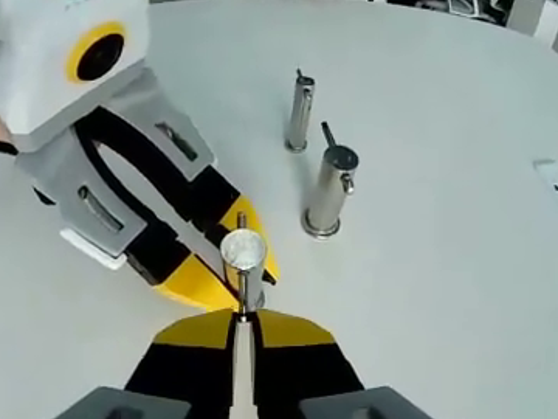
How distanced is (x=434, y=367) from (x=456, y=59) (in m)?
0.443

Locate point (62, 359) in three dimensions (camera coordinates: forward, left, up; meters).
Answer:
(0.146, 0.119, -0.093)

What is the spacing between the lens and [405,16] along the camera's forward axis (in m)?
0.509

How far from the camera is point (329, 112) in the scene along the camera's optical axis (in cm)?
30.0

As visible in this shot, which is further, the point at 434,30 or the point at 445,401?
the point at 434,30

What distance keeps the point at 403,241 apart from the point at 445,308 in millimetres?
57

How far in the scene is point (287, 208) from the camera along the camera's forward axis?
23.0cm

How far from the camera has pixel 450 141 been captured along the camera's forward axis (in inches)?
11.53

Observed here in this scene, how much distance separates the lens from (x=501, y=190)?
261mm

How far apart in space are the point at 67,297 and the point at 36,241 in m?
0.054

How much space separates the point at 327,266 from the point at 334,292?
18 mm

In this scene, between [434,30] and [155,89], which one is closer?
[155,89]

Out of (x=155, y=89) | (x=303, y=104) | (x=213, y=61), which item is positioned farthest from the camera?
(x=213, y=61)

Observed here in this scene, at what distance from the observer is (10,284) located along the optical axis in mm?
164

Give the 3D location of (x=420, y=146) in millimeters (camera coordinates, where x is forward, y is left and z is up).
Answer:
(284, -134, 54)

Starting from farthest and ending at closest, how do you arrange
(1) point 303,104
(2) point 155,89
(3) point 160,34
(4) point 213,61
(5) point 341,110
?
(3) point 160,34, (4) point 213,61, (5) point 341,110, (1) point 303,104, (2) point 155,89

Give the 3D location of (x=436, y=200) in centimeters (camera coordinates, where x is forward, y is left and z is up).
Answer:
(24.6, -12.9, 0.3)

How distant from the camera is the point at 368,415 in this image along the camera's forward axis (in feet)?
0.188

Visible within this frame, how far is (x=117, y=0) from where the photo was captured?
0.083m

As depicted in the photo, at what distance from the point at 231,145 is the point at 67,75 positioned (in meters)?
0.176

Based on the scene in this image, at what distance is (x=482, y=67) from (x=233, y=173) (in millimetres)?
453

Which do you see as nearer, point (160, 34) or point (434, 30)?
point (160, 34)

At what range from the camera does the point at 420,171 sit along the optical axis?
0.264 metres
